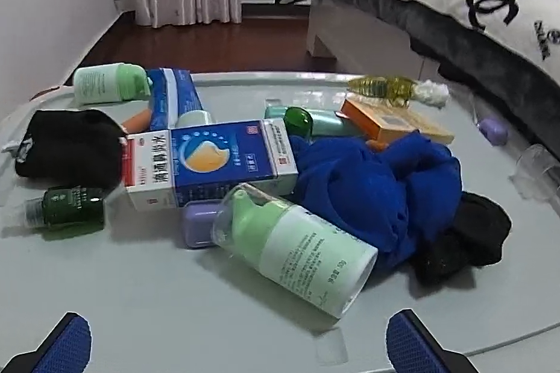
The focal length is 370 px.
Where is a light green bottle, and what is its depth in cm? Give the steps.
Position in the image: (296, 249)
Endpoints: (271, 281), (310, 212)
Span in the image = √((310 − 271)² + (281 − 212)²) = 79 px
Actual span ≈ 4.6 cm
Distance = focal length × actual span / span in the image = 370 × 4.6 / 79 = 21.5 cm
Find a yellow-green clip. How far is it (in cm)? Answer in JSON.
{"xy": [383, 87], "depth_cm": 42.1}
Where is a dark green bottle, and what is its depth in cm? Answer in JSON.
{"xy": [70, 208], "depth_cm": 25.5}
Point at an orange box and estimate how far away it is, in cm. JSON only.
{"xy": [395, 121], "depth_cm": 31.7}
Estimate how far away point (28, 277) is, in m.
0.231
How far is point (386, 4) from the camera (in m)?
0.626
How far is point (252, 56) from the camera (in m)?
1.515
